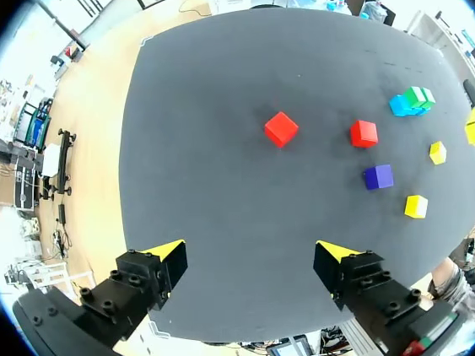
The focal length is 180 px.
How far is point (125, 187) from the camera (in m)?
0.244
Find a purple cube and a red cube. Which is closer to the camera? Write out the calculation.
Purple cube: at (379, 176), depth ≈ 18.9 cm
Red cube: at (279, 128), depth ≈ 20.9 cm
Compare the depths: 18.9 < 20.9
Closer: purple cube
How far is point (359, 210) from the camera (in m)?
0.214
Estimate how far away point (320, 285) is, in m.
0.202
